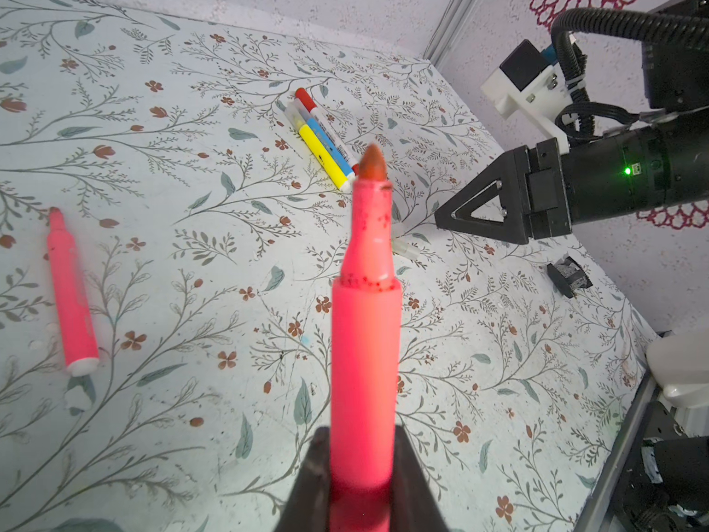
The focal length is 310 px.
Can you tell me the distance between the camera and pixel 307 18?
0.561 m

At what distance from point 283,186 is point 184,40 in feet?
0.793

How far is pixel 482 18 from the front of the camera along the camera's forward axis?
66.6 cm

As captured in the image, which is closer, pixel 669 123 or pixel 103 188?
pixel 669 123

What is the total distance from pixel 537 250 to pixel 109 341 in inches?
21.74

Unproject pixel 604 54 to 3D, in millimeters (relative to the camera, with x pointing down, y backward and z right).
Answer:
(-342, -524, 433)

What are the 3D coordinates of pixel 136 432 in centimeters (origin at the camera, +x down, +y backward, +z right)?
(9.7, -19.7, -13.6)

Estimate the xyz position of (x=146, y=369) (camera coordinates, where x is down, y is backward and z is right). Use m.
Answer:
(0.066, -0.215, -0.142)

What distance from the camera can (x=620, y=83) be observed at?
1.692ft

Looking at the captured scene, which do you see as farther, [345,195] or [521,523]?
[345,195]

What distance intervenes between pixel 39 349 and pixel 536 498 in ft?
1.325

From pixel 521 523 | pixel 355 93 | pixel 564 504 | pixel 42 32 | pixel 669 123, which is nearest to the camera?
pixel 669 123

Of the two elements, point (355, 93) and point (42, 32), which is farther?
point (355, 93)

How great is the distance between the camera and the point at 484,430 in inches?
11.62

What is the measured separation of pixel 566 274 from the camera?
46.2cm

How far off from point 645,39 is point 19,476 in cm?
40.6

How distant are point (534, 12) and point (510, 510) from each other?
0.766 meters

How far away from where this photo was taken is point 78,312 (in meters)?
0.205

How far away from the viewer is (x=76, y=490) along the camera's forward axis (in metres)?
0.175

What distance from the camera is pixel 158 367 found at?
0.218m

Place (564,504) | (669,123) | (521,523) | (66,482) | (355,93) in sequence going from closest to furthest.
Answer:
(66,482) < (669,123) < (521,523) < (564,504) < (355,93)

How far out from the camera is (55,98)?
0.950 feet

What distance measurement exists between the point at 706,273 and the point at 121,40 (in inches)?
34.89
